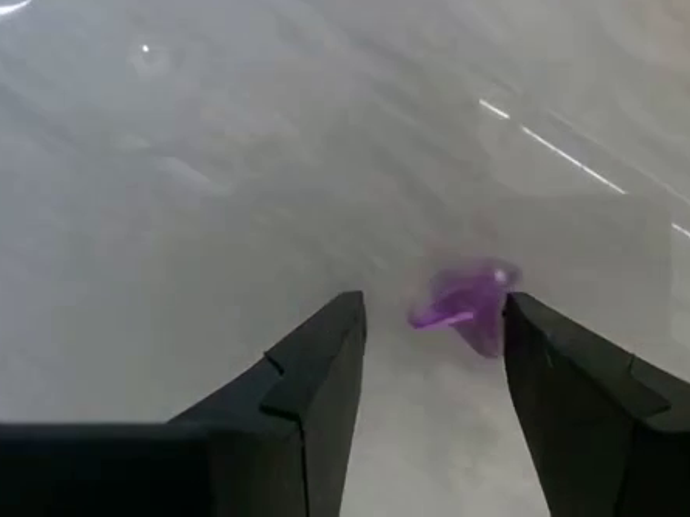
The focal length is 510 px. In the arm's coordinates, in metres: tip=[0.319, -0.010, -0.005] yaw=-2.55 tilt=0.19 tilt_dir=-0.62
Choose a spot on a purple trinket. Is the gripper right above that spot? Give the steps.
Purple trinket: at (462, 303)
Going straight down, the gripper lands at: (445, 318)
Gap right in the picture ≈ 0.004 m
Gap up in the picture ≈ 0.004 m
Picture right, in the arm's axes = (cos(yaw), sin(yaw)) = (cos(-2.55), sin(-2.55)) = (-0.830, -0.558)
Picture up, in the arm's axes = (-sin(yaw), cos(yaw)) = (0.558, -0.830)
Move = gap right * picture right + gap up * picture up = 0.004 * (-0.830, -0.558) + 0.004 * (0.558, -0.830) = (-0.001, -0.006) m
Target = tip + move = (0.319, -0.010) + (-0.001, -0.006) = (0.318, -0.016) m
Length of the move = sqrt((-0.001)^2 + (-0.006)^2) = 0.006 m
Lined up (within 0.02 m)? 0.006 < 0.02, so yes
